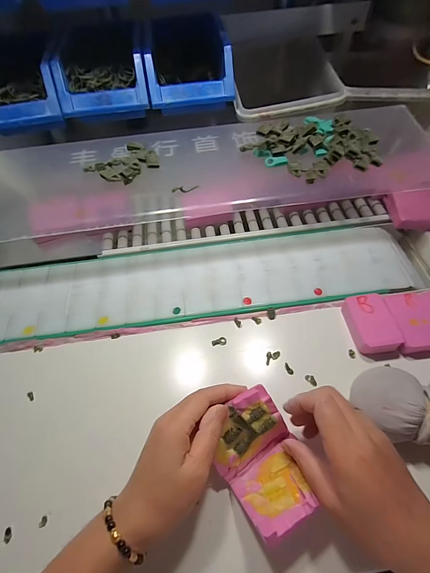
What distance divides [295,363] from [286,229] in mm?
217

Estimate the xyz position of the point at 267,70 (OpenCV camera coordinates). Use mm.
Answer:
(101, -412, 579)

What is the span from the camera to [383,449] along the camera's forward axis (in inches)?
8.93

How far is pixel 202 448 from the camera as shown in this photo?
9.54 inches

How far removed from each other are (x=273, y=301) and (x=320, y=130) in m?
0.240

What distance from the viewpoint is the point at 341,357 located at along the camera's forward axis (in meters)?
0.355

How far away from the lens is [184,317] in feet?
1.282

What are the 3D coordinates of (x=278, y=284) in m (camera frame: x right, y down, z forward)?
(0.087, -0.003, 0.411)

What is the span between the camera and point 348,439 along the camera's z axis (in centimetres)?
22.4

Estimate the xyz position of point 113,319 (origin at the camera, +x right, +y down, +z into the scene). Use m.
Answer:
(-0.131, 0.043, 0.389)

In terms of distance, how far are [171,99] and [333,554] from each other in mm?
563

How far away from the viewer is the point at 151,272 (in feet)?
1.399

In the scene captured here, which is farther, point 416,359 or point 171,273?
point 171,273

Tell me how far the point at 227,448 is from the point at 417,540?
0.147 meters

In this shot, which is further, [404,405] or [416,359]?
[416,359]

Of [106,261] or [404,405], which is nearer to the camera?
[404,405]

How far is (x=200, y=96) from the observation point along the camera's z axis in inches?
17.31

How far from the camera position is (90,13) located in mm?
493

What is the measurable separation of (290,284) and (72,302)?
0.295 metres

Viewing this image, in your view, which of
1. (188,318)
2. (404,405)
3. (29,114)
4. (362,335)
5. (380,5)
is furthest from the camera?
(380,5)

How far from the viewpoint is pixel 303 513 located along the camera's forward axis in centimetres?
23.5

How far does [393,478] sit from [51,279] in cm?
44.4

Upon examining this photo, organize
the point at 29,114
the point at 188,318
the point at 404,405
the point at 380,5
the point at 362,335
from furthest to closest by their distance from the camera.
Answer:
the point at 380,5 > the point at 29,114 > the point at 188,318 > the point at 362,335 > the point at 404,405
